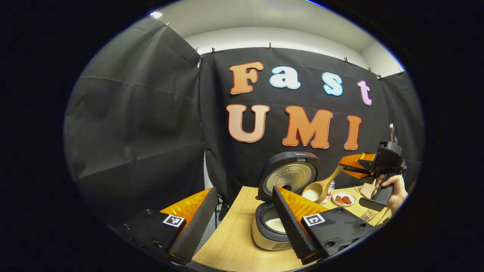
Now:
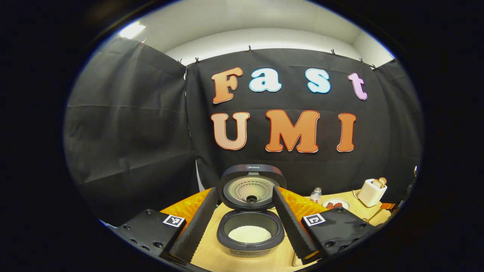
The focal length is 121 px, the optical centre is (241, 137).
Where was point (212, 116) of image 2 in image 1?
[228, 107]
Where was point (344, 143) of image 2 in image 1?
[350, 142]
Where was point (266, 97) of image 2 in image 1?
[285, 93]
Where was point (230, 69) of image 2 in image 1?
[250, 62]
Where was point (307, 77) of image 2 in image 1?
[323, 79]
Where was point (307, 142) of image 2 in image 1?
[320, 138]
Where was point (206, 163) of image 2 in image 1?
[214, 155]
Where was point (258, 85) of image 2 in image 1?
[279, 82]
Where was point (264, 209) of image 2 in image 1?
hidden
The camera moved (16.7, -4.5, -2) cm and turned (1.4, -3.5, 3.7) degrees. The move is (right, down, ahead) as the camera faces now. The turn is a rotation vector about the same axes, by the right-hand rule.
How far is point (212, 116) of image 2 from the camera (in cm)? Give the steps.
In image 1: (228, 107)
Lens distortion: too large to triangulate
Depth ≈ 91.8 cm
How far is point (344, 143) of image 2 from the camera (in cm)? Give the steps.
In image 1: (350, 142)
Lens distortion: too large to triangulate
Depth ≈ 62.0 cm
